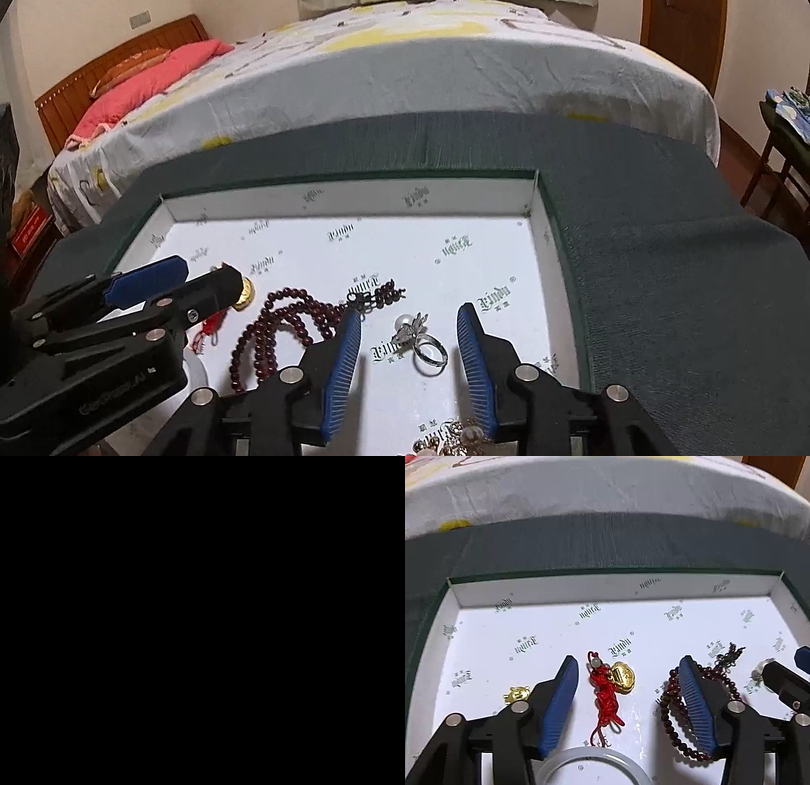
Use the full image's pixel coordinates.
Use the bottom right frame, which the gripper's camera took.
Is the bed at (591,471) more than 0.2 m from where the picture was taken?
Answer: Yes
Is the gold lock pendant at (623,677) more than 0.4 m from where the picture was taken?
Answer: No
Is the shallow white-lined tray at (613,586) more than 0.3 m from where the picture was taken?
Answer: No
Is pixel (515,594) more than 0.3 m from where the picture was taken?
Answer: No
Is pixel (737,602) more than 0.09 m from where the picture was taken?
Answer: Yes
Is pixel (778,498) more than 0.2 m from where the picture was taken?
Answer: Yes
